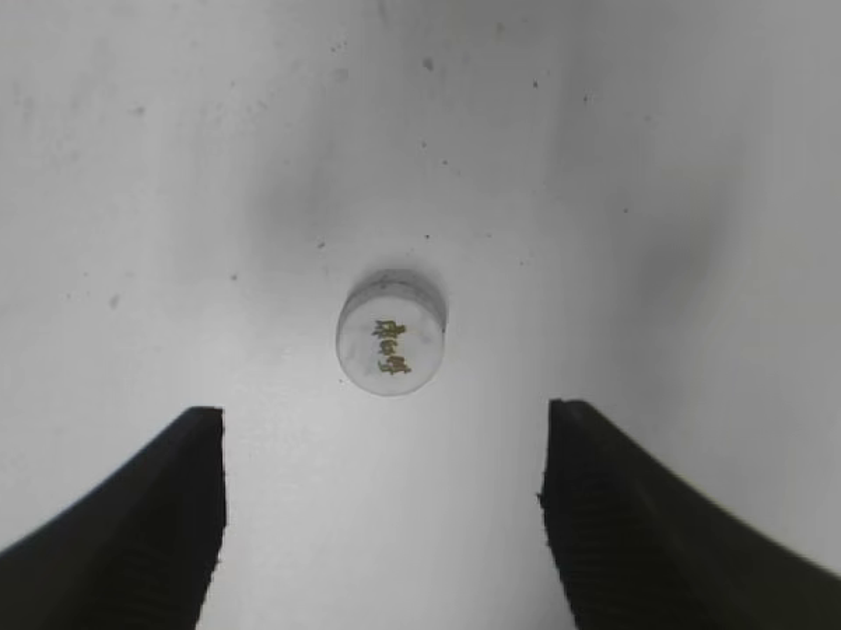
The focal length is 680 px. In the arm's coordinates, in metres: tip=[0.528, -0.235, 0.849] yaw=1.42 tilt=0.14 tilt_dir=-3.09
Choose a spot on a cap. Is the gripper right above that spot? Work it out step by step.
Cap: at (391, 335)
Spot straight below the gripper: (392, 342)
Gap right in the picture: about 0.000 m
Gap up in the picture: about 0.002 m
Picture right, in the arm's axes = (cos(yaw), sin(yaw)) = (cos(1.42), sin(1.42)) = (0.150, 0.989)
Picture up, in the arm's axes = (-sin(yaw), cos(yaw)) = (-0.989, 0.150)
Move = gap right * picture right + gap up * picture up = 0.000 * (0.150, 0.989) + 0.002 * (-0.989, 0.150) = (-0.002, 0.000) m
Goal = tip + move = (0.528, -0.235) + (-0.002, 0.000) = (0.526, -0.235) m
Length of the move = sqrt((-0.002)^2 + 0.000^2) = 0.002 m
Lined up (within 0.02 m)? 0.002 < 0.02, so yes
